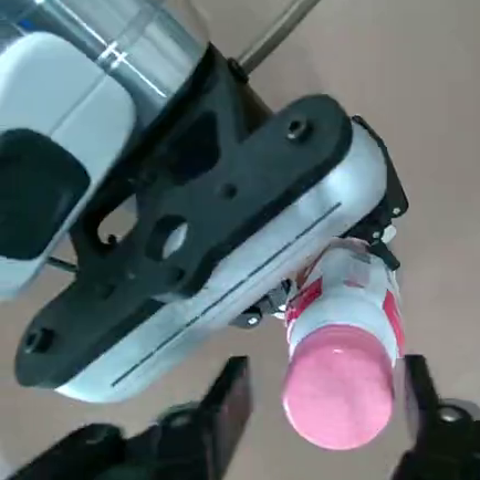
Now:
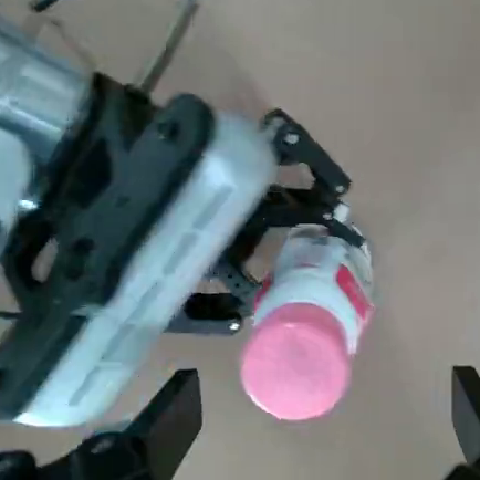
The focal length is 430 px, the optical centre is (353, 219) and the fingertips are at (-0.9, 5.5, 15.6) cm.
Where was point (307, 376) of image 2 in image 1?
[349, 406]
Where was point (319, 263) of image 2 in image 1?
[365, 284]
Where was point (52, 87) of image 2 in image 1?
[170, 50]
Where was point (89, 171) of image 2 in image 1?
[185, 145]
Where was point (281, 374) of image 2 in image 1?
[326, 400]
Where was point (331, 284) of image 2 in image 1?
[379, 311]
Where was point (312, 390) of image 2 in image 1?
[352, 422]
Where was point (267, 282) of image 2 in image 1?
[311, 292]
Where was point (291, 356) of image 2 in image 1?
[338, 383]
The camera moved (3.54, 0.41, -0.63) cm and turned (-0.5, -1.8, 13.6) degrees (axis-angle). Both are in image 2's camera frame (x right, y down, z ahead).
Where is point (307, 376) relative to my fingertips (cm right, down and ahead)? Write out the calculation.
Same point in image 1: (349, 406)
Lens distortion: small
Without the rotation = (349, 406) rotated by (0.5, 1.8, -13.6) degrees = (406, 396)
Shift in x = 406 - 307 = 99 px
Pixels from centre = 406 - 353 = 53 px
Depth = (focal length · move right - pixels from centre · move ahead) / shift = (430 · 3.54 - 53 · (-0.63)) / 99 = (1522.2 - (-33.39)) / 99 = 1555.59 / 99 = 15.7 cm
Right of the camera = (x - centre x) · depth / focal length = (307 - 353) · 15.7 / 430 = -1.7 cm
Down from the camera = (y - centre y) · depth / focal length = (376 - 219) · 15.7 / 430 = 5.7 cm
From the fingertips = (right, down, depth) - fingertips = (-1.7, 5.7, 15.7) - (-0.9, 5.5, 15.6) = (-0.8, 0.2, 0.1) cm
Between the fingers? yes
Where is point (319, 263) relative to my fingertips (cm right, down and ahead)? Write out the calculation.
Same point in image 1: (365, 284)
Lens distortion: small
Without the rotation = (365, 284) rotated by (0.5, 1.8, -13.6) degrees = (393, 274)
Shift in x = 393 - 319 = 74 px
Pixels from centre = 393 - 353 = 40 px
Depth = (focal length · move right - pixels from centre · move ahead) / shift = (430 · 3.54 - 40 · (-0.63)) / 74 = (1522.2 - (-25.2)) / 74 = 1547.4 / 74 = 20.9 cm
Right of the camera = (x - centre x) · depth / focal length = (319 - 353) · 20.9 / 430 = -1.7 cm
Down from the camera = (y - centre y) · depth / focal length = (263 - 219) · 20.9 / 430 = 2.1 cm
From the fingertips = (right, down, depth) - fingertips = (-1.7, 2.1, 20.9) - (-0.9, 5.5, 15.6) = (-0.8, -3.4, 5.3) cm
Between the fingers? no
